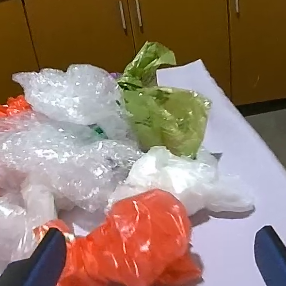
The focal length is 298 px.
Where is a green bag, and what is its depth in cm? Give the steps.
Pixel: (168, 117)
Opposite edges: (131, 128), (184, 89)
Span in the image = √((184 − 131)² + (128 − 89)²) = 66 px
True span ≈ 5.8 cm
Distance = focal length × true span ÷ span in the image = 298 × 5.8 ÷ 66 = 26.2 cm
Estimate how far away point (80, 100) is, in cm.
26.0
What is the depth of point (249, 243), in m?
0.209
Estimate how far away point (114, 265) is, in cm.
14.7
